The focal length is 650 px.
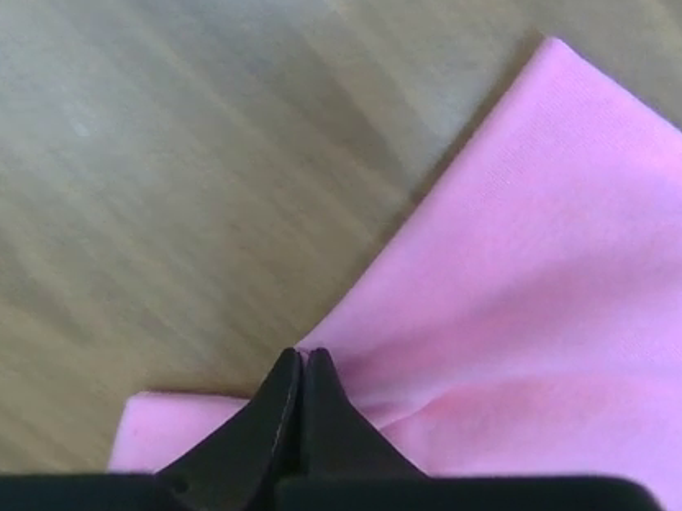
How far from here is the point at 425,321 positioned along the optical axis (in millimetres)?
149

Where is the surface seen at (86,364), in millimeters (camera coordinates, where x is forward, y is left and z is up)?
(157, 63, -27)

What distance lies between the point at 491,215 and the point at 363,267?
0.031 m

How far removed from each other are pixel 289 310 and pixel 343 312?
0.042ft

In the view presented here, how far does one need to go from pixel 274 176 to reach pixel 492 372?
6.8 centimetres

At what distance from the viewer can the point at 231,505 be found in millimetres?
65

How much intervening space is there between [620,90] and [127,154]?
0.105m

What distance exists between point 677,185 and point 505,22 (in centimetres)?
5.1

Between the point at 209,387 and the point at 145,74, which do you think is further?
the point at 209,387

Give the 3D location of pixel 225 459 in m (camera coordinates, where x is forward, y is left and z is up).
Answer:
(0.085, 0.015, -0.027)

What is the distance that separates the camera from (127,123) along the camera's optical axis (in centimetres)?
13.9

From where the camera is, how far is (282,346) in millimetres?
155

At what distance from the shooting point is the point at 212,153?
141 mm

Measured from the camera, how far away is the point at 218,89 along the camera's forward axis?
137 mm

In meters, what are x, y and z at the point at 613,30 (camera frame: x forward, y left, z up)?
(0.133, -0.055, 0.045)

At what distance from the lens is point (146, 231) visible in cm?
14.7

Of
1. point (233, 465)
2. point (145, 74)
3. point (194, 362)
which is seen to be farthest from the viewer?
point (194, 362)

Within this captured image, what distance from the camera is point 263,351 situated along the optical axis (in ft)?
0.511

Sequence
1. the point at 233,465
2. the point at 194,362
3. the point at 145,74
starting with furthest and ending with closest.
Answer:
the point at 194,362 → the point at 145,74 → the point at 233,465

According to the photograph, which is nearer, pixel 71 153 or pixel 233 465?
pixel 233 465

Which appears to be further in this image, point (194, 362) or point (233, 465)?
point (194, 362)

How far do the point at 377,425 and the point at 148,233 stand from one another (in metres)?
0.070

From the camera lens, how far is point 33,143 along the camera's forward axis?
5.53 inches
